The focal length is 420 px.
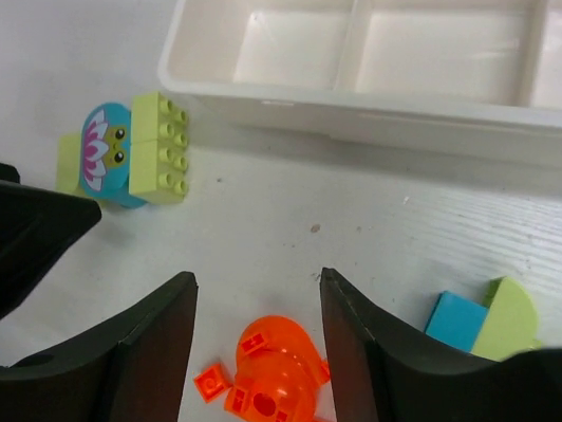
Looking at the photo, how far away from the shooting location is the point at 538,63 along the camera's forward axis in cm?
19.0

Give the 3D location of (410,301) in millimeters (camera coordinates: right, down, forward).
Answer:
(67, 47, 216)

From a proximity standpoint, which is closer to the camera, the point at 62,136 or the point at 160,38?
the point at 62,136

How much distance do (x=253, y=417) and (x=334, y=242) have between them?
10.1 centimetres

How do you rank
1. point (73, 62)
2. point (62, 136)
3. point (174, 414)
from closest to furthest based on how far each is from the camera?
point (174, 414), point (62, 136), point (73, 62)

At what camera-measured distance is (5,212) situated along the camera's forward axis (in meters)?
0.177

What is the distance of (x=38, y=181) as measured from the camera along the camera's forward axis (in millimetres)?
311

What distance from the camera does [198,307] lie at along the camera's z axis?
25.1 centimetres

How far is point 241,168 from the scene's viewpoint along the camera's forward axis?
10.28 inches

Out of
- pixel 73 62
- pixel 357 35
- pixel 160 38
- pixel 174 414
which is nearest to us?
pixel 174 414

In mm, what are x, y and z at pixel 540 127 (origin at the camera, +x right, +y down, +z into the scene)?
(97, -31, 158)

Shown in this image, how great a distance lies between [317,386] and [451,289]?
3.36 inches

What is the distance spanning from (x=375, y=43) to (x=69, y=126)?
22.7cm

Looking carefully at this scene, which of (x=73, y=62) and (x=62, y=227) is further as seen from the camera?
(x=73, y=62)

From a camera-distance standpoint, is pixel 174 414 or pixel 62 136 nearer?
pixel 174 414

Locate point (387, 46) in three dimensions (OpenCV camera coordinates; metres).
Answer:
(0.061, -0.094, 0.243)

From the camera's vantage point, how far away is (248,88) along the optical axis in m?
0.197

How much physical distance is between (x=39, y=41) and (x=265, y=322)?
0.978 feet

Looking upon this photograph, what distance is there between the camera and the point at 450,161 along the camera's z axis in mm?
224

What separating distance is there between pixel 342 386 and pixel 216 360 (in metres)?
0.157

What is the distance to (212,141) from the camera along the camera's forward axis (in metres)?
0.271

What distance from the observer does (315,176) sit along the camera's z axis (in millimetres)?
245

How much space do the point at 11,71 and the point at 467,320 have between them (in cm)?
38.5
